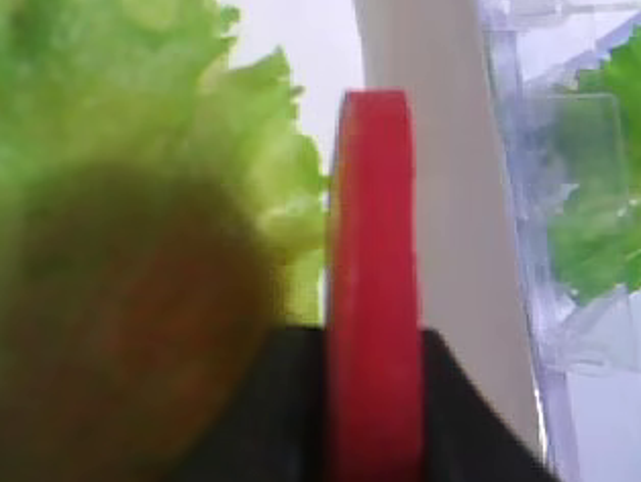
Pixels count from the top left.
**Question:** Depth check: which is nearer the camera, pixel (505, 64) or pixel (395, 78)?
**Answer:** Pixel (395, 78)

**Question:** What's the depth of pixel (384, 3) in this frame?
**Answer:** 8.3 inches

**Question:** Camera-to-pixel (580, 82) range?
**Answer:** 11.0 inches

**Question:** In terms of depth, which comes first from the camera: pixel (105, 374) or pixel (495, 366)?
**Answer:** Pixel (105, 374)

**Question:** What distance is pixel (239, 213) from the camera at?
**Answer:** 6.2 inches

